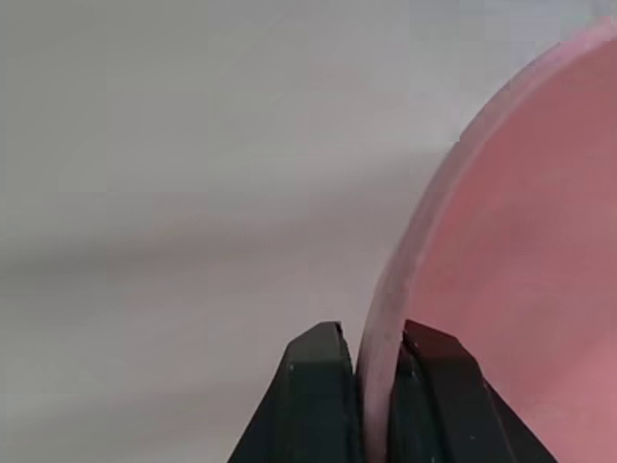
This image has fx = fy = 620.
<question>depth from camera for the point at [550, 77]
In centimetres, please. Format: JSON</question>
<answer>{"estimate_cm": 7.7}</answer>
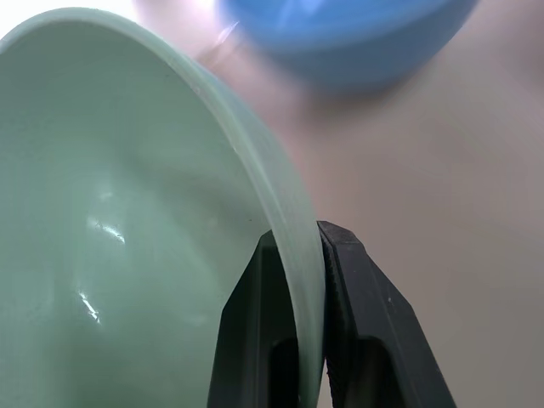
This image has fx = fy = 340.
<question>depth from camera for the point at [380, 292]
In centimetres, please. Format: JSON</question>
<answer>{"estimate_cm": 6.3}</answer>
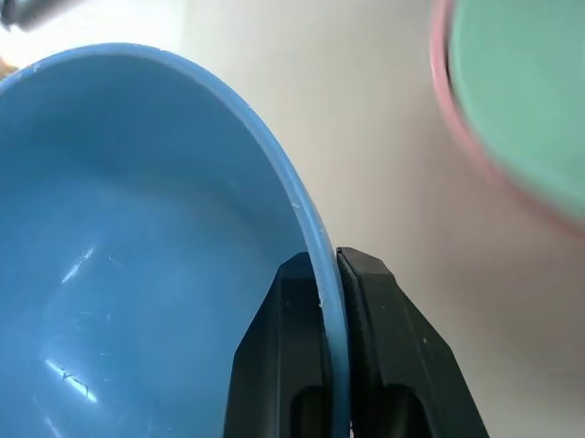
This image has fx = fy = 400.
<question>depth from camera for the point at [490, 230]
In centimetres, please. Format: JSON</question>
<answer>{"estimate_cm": 13.2}</answer>
